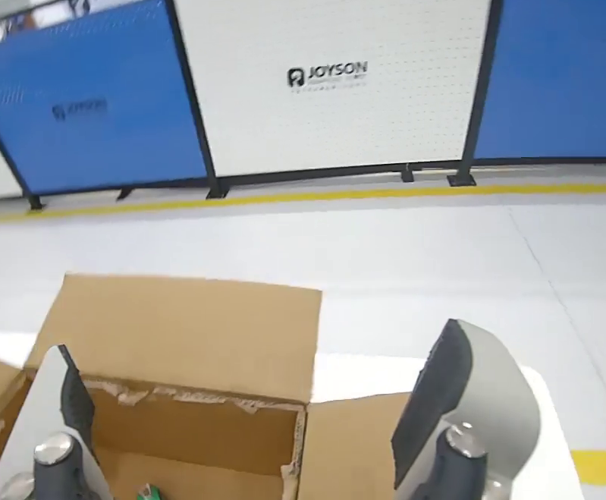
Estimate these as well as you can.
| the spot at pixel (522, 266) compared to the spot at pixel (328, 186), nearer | The spot at pixel (522, 266). |
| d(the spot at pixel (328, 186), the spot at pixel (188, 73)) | 1.00 metres. |
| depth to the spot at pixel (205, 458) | 0.38 metres. |
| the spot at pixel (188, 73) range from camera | 2.08 metres. |
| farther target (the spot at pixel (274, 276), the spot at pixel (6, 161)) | The spot at pixel (6, 161). |
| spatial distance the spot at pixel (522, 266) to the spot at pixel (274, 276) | 1.05 metres. |
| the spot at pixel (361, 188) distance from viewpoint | 2.25 metres. |
